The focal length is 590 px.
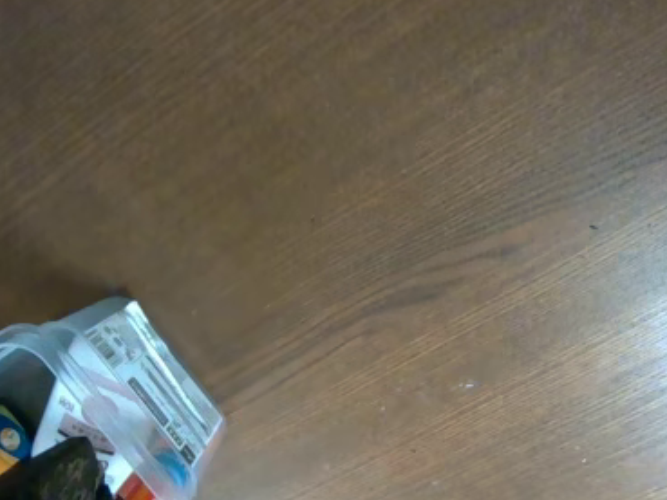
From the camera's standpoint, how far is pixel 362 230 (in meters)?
0.34

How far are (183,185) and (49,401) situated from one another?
151 millimetres

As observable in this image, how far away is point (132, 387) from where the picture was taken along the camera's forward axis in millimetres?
316

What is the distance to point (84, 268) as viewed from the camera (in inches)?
14.69

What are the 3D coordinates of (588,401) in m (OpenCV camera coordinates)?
(0.155, 0.092, 0.343)

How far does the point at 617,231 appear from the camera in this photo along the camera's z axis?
319 millimetres

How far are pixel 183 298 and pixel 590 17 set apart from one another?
281 millimetres

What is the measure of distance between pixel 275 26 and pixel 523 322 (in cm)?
21.9

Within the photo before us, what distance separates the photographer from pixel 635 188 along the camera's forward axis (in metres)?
0.31

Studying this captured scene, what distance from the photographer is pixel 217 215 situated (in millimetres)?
353

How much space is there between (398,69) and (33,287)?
0.858 feet

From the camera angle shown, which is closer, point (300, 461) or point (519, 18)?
point (519, 18)

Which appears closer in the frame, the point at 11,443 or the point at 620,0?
the point at 620,0

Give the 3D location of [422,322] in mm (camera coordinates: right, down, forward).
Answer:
(53, 43, 348)

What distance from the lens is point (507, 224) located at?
0.33 meters

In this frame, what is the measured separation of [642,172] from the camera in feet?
1.02

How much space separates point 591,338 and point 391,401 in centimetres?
12.7

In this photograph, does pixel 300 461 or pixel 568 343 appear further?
pixel 300 461

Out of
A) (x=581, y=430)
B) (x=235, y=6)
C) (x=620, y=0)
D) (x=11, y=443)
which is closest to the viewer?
(x=620, y=0)

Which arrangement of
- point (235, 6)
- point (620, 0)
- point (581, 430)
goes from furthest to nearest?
point (581, 430) → point (235, 6) → point (620, 0)

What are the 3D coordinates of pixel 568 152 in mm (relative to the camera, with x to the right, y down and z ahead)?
(130, -54, 314)

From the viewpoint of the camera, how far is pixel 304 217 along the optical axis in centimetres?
34.5

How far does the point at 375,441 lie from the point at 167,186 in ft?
0.66
